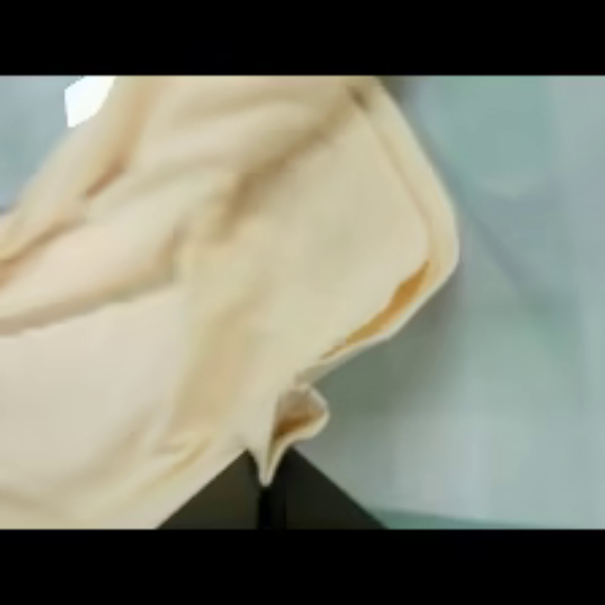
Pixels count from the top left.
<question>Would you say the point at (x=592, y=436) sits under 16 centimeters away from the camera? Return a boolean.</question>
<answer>False</answer>
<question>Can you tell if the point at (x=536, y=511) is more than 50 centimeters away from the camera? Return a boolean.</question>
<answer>False</answer>
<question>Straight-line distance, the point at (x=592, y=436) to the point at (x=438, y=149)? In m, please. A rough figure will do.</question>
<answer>0.13 meters</answer>
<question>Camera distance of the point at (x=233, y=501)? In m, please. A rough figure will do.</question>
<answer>0.15 meters</answer>
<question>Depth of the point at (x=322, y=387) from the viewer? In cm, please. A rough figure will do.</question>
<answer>30 centimeters</answer>
